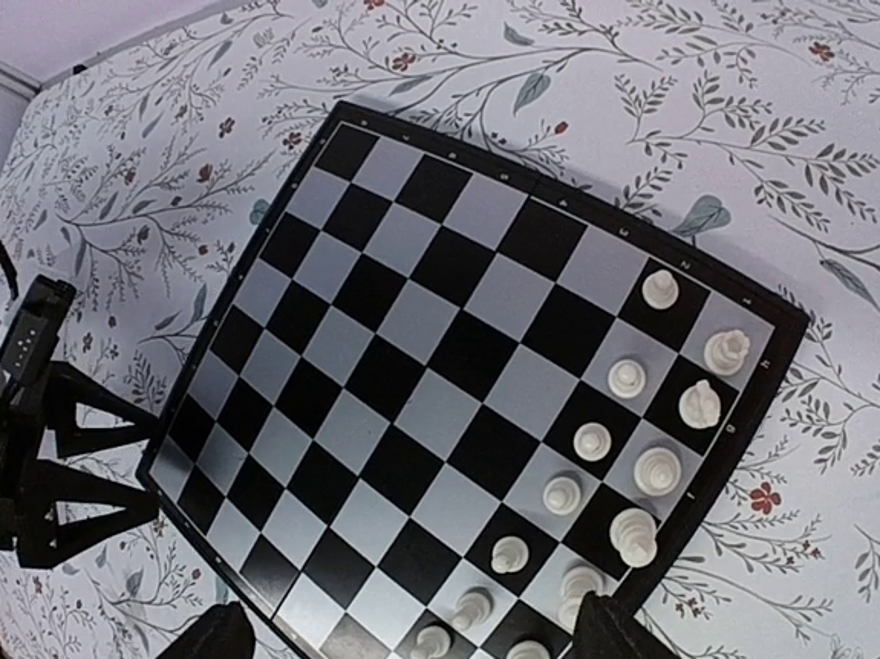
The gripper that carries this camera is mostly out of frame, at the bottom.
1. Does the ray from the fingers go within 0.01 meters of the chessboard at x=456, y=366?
nope
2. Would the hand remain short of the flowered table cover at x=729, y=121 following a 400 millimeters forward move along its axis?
nope
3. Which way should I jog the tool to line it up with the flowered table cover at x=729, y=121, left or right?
Right!
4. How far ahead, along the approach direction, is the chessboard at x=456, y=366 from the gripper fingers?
It's 15.3 centimeters.
